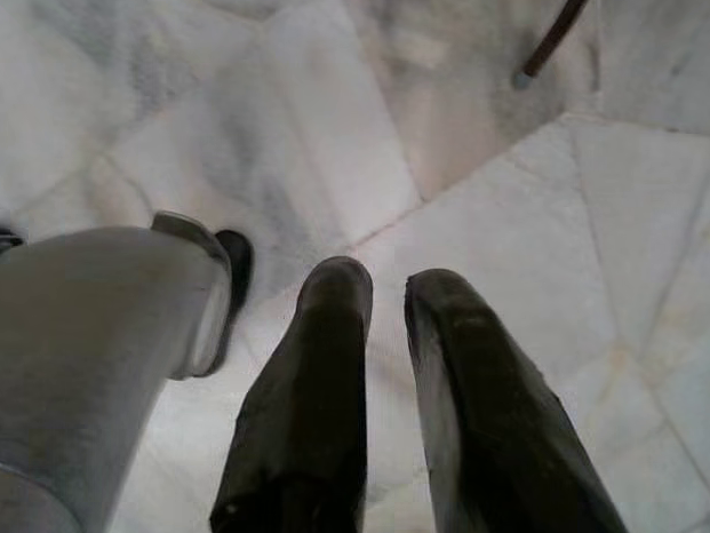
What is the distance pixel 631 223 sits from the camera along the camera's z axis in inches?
26.12

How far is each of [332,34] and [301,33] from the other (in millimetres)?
40

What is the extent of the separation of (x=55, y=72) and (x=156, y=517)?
61.5cm

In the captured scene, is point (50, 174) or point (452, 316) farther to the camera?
point (50, 174)

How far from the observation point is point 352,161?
0.61m

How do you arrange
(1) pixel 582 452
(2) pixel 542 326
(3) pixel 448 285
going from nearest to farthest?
(1) pixel 582 452, (3) pixel 448 285, (2) pixel 542 326

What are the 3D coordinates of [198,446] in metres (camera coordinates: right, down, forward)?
(-0.218, 0.251, 0.642)

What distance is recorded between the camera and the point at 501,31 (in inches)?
23.81

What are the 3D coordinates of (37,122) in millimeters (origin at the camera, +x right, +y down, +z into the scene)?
(-401, -181, 575)

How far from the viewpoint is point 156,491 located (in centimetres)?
65.3

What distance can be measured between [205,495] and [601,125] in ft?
2.52

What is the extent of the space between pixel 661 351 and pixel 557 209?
0.920 ft

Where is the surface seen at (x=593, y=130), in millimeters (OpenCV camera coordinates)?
(336, -191, 638)

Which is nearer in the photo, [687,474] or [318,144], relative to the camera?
[318,144]

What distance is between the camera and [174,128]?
0.59m

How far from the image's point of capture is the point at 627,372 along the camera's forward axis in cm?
69.6

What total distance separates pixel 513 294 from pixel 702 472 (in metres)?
0.44

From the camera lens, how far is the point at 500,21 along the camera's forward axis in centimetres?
60.2

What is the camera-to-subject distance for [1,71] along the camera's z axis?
0.56 meters

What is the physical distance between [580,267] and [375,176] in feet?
1.07

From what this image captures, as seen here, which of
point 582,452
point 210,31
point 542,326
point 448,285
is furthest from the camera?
point 542,326

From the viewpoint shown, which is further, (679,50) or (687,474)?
(687,474)

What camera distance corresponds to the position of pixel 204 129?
58.9 centimetres
